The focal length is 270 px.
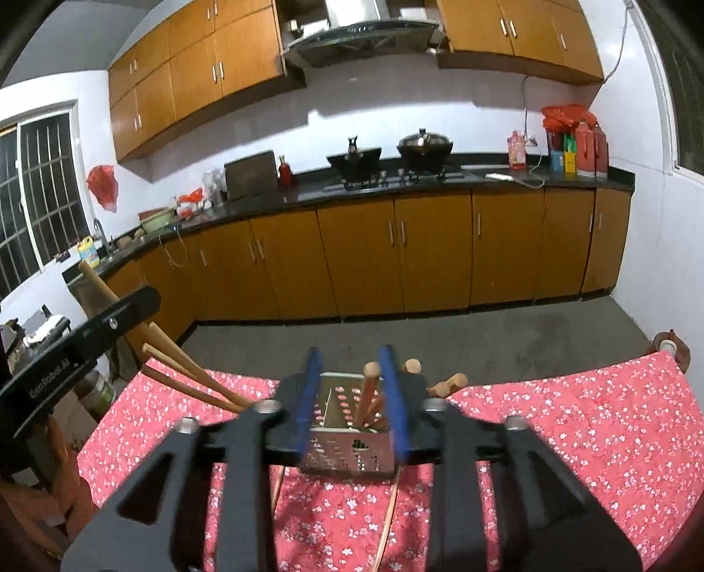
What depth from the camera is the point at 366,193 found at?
122.2 cm

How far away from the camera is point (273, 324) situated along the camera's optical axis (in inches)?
69.37

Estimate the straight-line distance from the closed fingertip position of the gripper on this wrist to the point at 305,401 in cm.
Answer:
4.4

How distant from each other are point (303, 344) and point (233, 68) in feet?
5.670

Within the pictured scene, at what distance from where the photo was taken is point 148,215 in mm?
1752

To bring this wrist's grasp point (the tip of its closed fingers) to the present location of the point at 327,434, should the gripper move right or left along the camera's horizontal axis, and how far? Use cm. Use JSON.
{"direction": "left", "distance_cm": 2.2}

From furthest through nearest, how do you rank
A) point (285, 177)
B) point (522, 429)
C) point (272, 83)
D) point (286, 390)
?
1. point (285, 177)
2. point (272, 83)
3. point (286, 390)
4. point (522, 429)

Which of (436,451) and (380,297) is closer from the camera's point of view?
(436,451)

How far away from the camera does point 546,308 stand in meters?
1.361

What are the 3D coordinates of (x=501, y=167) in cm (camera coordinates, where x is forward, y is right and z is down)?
(142.8, 95.9, -75.7)

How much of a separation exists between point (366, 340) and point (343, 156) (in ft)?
3.276

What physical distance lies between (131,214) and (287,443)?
2.579 m

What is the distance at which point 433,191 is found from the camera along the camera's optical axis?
117.7 cm

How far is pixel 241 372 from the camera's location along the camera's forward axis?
4.548ft

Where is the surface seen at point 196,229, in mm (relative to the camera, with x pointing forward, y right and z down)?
(1437, -946, -343)

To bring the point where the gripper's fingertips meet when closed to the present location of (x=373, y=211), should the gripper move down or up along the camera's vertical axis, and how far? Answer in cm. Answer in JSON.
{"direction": "up", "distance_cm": 39.1}

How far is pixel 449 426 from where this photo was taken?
0.070 m

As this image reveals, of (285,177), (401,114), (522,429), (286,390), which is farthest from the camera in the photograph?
(285,177)

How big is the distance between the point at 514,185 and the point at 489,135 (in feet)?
2.089

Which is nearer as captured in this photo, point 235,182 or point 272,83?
point 272,83

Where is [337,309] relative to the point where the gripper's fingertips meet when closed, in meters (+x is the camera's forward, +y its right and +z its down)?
(1.469, -0.084, 0.103)

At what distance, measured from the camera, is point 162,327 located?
4.905 feet

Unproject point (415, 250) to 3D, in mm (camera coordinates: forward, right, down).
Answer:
(1335, 323, -180)

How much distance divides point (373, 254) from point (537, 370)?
1.016 metres

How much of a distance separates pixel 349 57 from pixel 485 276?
61.90 inches

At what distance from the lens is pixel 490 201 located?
1146 millimetres

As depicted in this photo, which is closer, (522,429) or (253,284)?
(522,429)
